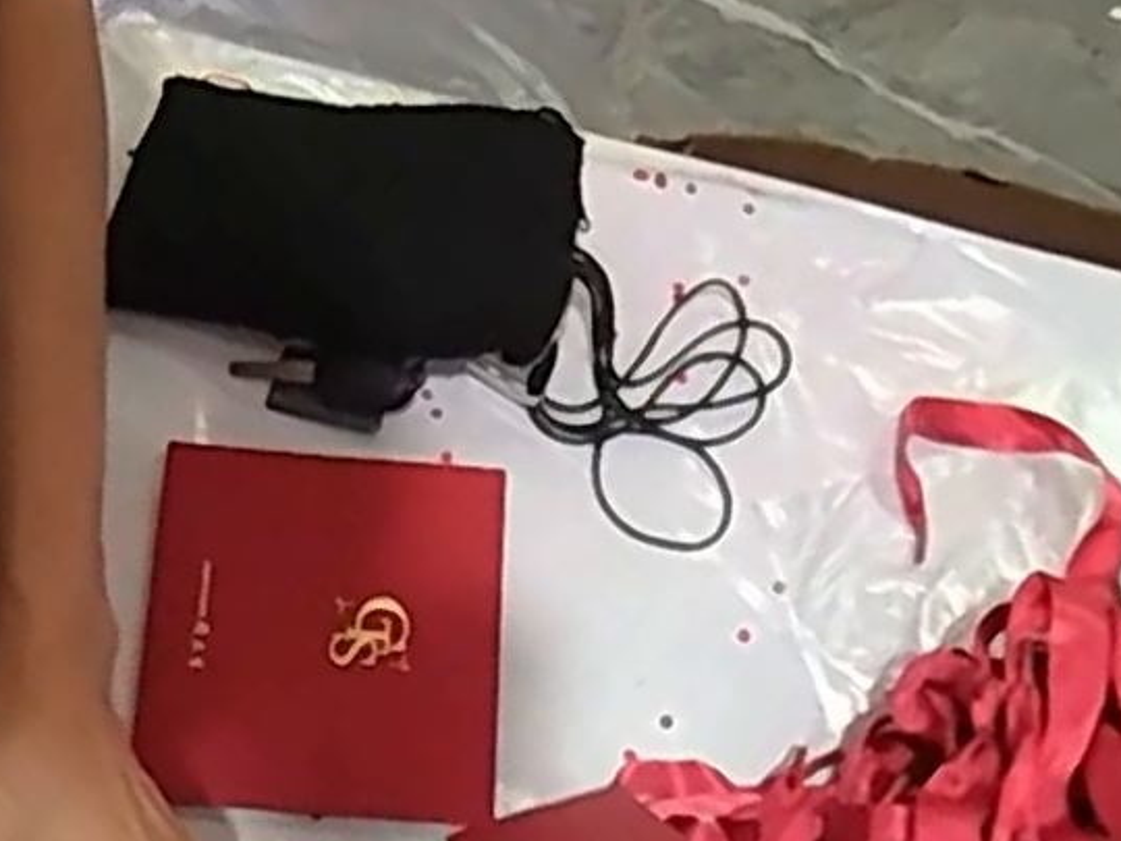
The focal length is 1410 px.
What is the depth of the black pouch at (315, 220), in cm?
59.4
